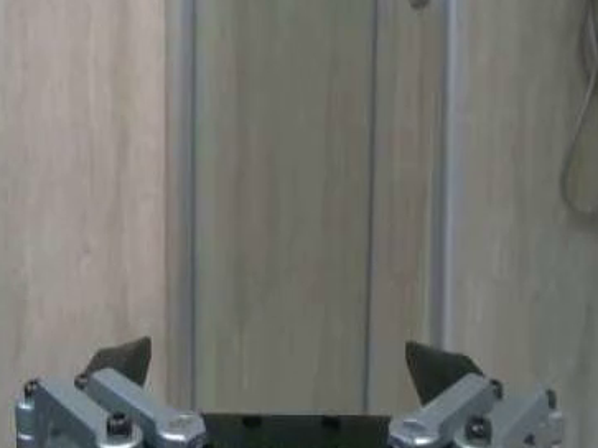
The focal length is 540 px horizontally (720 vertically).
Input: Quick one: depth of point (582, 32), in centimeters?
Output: Close to 126.6 centimeters.
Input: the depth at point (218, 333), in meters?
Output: About 0.858 meters from the camera.
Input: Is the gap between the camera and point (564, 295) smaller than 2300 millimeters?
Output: Yes
